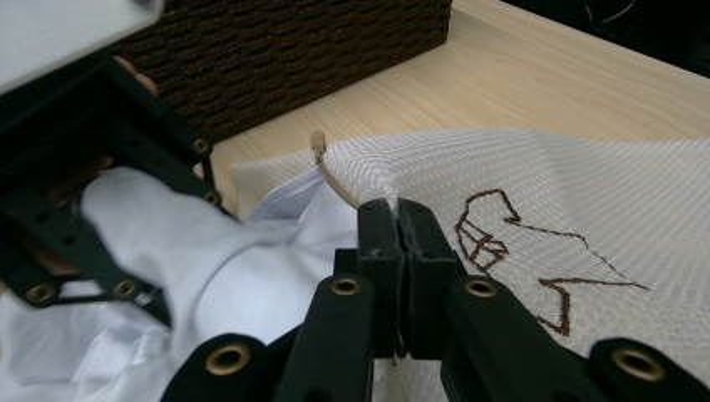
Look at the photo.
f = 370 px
### I want the one farther from the camera, pixel (476, 161) or pixel (149, 300). Answer in a sentence.
As for pixel (476, 161) and pixel (149, 300), the farther away is pixel (476, 161).

### How long would a straight line from pixel (185, 275) to pixel (627, 171) be? A rough figure will do. Answer in a sentence.
The distance separating pixel (185, 275) and pixel (627, 171) is roughly 29 centimeters.

### Going by depth from the camera, is pixel (185, 275) the nearer one relative to pixel (627, 171)? Yes or no?
Yes.

### Next: pixel (171, 87) or pixel (99, 168), which is closer to the camera? Answer in a sentence.
From the camera's viewpoint, the closer of pixel (171, 87) and pixel (99, 168) is pixel (99, 168).

### Distance of pixel (96, 270) from the lens? A rough figure will do. Answer in a sentence.
The distance between the lens and pixel (96, 270) is 12 centimeters.

